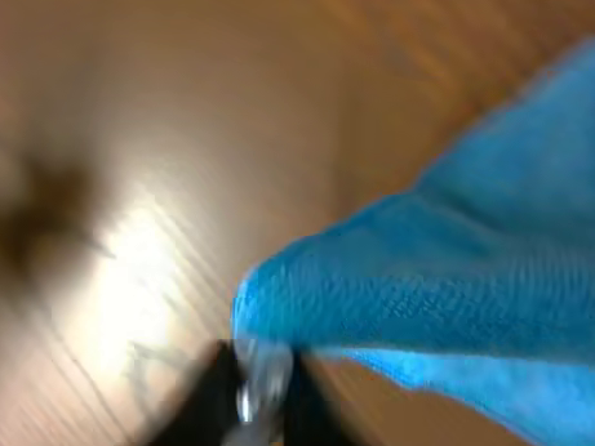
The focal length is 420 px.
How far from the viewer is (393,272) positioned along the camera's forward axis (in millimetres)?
191

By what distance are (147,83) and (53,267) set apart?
0.127 metres

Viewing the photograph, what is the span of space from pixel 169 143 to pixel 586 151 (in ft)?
0.693

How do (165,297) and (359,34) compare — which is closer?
(359,34)

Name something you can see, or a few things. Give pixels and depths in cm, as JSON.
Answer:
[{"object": "cloth", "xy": [516, 233], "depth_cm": 21.4}]

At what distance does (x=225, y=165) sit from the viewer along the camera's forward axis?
0.764 feet

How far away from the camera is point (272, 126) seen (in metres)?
0.229

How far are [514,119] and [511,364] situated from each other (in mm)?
123

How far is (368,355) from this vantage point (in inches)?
9.08

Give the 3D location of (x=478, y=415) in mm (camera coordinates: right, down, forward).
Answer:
(96, 103, 234)

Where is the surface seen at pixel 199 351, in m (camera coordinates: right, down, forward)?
(-0.058, 0.076, 0.244)

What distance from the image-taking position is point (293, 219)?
0.765 feet

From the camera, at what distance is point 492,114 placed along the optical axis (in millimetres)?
221

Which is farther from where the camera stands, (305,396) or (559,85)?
(559,85)

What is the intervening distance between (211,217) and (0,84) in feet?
0.509

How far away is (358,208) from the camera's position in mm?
230

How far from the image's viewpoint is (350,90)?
0.225 meters

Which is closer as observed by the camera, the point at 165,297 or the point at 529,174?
the point at 529,174
